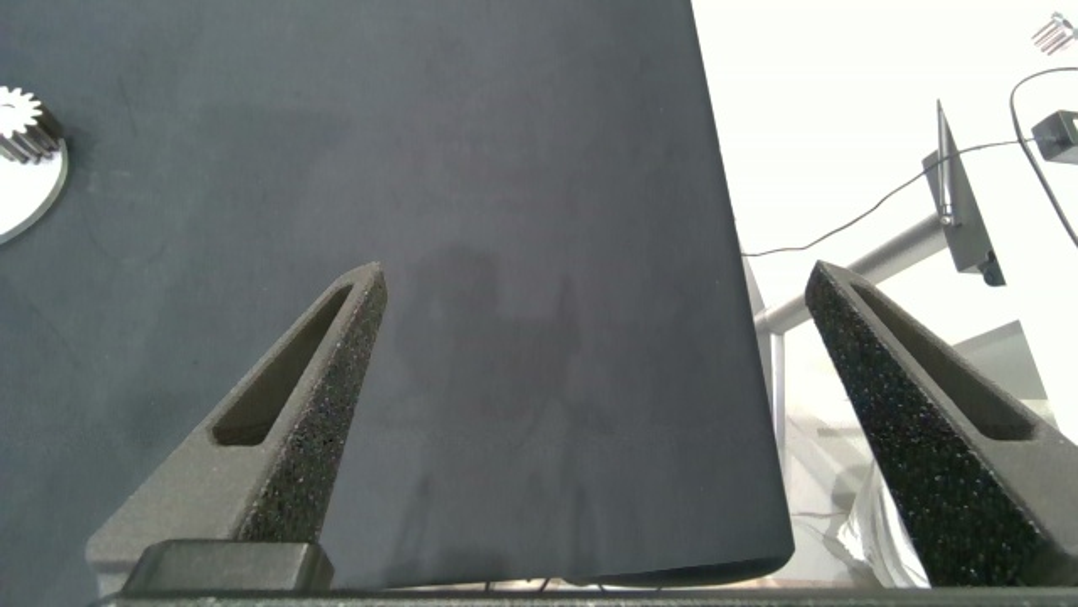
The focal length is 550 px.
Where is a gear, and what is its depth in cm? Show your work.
Location: (31, 132)
Opposite edges: (31, 93), (31, 159)
Apparent span = 159 - 93 = 66 px
Real span ≈ 4.4 cm
Distance = focal length × real span / apparent span = 550 × 4.4 / 66 = 36.7 cm
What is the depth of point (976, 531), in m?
0.075
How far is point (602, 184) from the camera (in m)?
0.471
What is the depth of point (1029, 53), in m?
0.700
